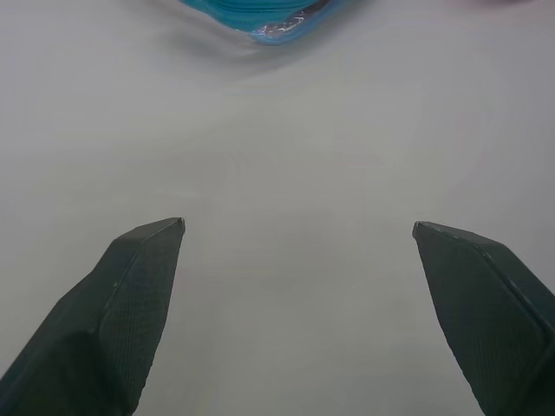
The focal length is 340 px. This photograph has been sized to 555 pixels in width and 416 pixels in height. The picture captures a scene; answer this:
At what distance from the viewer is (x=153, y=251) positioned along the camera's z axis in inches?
3.01

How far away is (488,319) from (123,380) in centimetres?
7.1

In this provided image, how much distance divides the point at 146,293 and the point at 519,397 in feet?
0.239

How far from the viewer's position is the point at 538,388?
5.7cm

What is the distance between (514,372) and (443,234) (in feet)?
0.112

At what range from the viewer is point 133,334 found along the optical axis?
6.6 cm

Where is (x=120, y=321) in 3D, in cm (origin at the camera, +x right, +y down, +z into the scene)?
(-2.9, 2.0, 6.2)

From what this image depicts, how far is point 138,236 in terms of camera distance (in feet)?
0.249

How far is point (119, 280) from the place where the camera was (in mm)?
62

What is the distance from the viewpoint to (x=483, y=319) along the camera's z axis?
68 mm

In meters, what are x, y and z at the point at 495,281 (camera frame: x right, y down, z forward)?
(0.042, 0.014, 0.065)

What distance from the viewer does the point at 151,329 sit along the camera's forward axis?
0.074 metres

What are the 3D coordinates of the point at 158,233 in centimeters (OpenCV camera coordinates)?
(-2.8, 0.6, 8.1)

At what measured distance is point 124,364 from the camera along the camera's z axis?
0.063m

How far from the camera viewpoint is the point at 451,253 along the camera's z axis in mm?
81
